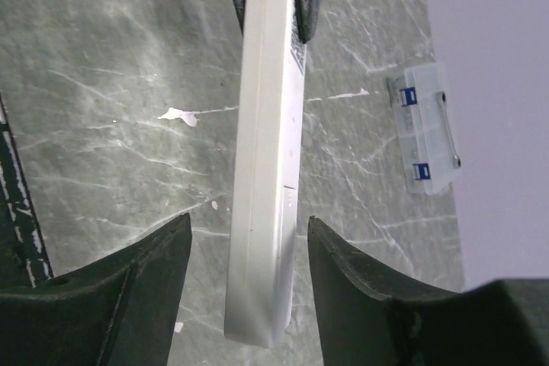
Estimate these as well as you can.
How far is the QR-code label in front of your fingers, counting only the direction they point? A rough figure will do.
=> Approximately 2 inches
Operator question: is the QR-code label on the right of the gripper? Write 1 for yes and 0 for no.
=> 1
